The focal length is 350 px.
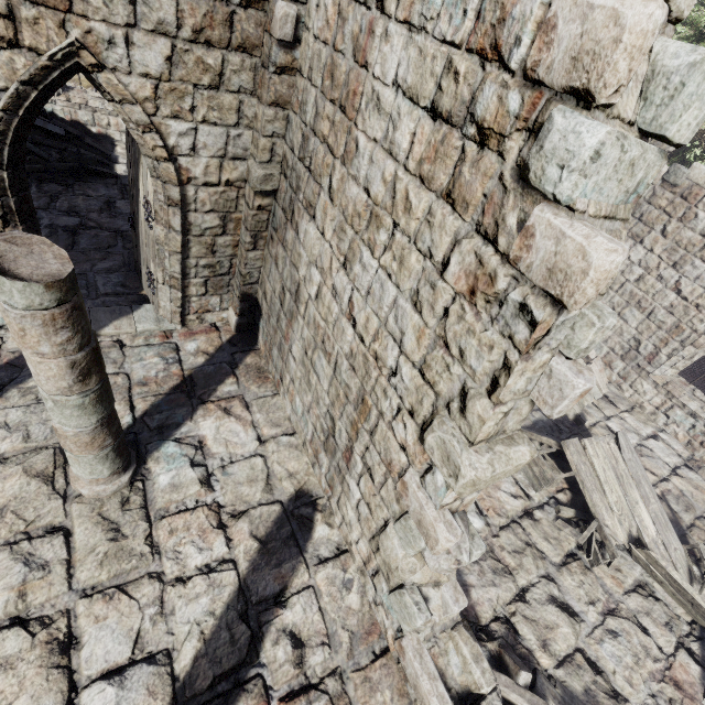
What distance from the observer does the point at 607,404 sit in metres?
9.58

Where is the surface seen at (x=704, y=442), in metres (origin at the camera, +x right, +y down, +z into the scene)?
(8.85, 2.26, 8.86)

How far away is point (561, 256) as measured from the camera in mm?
1930

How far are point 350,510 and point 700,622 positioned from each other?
6141 millimetres

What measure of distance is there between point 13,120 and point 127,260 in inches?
160

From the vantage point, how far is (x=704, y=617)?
5488 mm

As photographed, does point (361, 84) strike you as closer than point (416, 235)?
No

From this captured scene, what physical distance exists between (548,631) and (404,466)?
3.88m

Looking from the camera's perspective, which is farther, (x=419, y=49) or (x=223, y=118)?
(x=223, y=118)

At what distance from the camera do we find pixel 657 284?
9.24 metres

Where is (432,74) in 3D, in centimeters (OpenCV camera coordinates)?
(60, -210, 266)

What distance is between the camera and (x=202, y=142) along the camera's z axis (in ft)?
16.2

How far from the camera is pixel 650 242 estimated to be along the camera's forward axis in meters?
9.27

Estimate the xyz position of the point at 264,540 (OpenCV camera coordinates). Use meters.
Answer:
(-1.18, 2.54, 4.76)

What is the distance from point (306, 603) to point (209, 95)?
6623 millimetres

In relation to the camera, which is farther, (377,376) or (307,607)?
(307,607)

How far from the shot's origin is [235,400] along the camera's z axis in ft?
20.2

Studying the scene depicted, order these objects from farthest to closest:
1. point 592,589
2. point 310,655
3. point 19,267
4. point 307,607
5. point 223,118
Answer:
1. point 592,589
2. point 223,118
3. point 307,607
4. point 310,655
5. point 19,267

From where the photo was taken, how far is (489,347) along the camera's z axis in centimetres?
247

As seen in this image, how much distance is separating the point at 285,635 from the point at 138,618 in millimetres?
1635

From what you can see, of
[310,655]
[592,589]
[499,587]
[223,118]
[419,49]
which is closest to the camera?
[419,49]

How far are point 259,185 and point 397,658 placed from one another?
257 inches

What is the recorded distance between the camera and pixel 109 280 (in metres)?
7.32
